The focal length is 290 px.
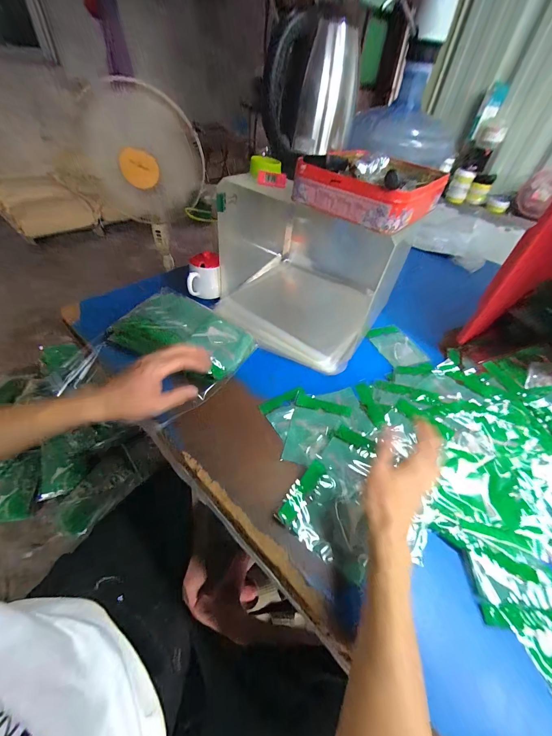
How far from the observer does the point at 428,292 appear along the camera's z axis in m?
0.892

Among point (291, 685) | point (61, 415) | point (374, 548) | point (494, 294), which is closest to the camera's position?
point (374, 548)

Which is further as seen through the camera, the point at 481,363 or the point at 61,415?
the point at 481,363

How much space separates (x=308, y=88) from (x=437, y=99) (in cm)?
78.4

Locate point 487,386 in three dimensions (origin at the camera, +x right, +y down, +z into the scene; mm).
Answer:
(413, 36, 561)

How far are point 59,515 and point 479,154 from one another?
1.856 m

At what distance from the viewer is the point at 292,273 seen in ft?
2.859

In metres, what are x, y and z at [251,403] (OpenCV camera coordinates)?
(-0.047, 0.068, 0.545)

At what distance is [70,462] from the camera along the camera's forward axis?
1.103m

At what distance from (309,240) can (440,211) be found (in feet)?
1.898

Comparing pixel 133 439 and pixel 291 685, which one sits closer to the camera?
pixel 291 685

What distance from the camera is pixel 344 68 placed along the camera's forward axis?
475 millimetres

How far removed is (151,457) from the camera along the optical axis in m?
1.186

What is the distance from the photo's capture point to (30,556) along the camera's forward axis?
949 millimetres

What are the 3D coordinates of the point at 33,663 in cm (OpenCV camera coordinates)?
(-24.0, 29.2, 28.4)

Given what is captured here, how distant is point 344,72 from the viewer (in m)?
0.484

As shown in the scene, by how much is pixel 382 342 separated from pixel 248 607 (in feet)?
2.814

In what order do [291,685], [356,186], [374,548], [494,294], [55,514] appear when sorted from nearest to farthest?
[374,548]
[356,186]
[291,685]
[494,294]
[55,514]

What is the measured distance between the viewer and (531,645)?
0.335 metres

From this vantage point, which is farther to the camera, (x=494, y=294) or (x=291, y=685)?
(x=494, y=294)

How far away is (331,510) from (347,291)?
0.635 metres

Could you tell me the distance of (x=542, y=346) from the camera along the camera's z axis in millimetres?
580

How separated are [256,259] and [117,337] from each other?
0.475 metres
